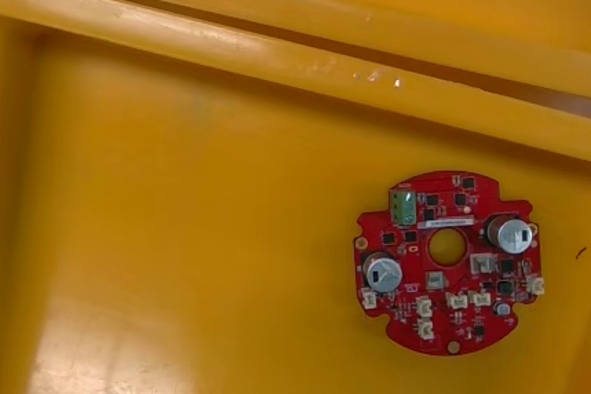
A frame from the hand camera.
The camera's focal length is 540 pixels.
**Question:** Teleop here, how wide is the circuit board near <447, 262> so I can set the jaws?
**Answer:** ~9.0 cm

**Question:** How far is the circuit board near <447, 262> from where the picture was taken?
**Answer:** ~26.9 cm

